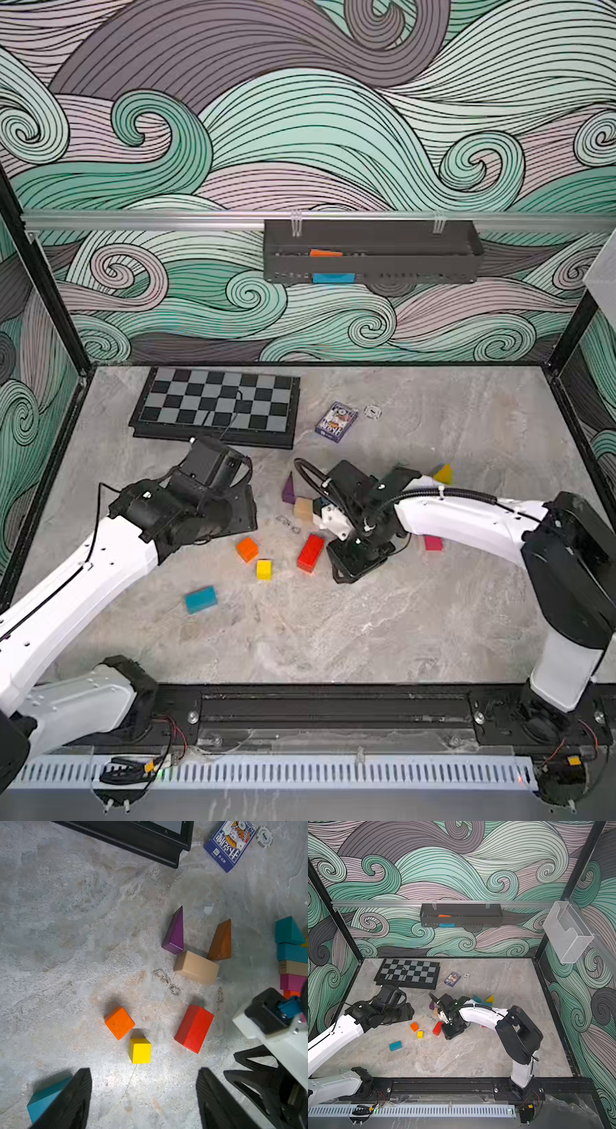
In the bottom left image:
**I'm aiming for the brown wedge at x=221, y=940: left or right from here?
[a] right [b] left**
a

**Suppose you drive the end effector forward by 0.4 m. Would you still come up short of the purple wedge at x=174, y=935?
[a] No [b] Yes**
a

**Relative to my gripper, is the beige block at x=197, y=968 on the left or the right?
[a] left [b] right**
b

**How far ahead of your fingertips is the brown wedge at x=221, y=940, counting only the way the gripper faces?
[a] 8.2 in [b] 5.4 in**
a

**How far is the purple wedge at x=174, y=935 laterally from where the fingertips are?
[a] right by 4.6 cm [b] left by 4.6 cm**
a

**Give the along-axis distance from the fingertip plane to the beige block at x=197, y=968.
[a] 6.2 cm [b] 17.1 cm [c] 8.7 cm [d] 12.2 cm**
b

